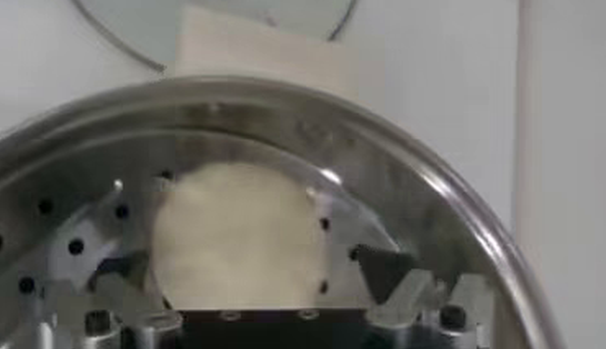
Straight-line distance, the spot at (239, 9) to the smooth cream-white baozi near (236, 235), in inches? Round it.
10 in

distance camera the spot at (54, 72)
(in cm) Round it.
37 cm

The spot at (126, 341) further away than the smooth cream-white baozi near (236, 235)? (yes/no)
no

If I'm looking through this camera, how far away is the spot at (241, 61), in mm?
234 mm

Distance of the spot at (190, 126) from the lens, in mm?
250 mm

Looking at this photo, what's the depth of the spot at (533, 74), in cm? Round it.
57 cm

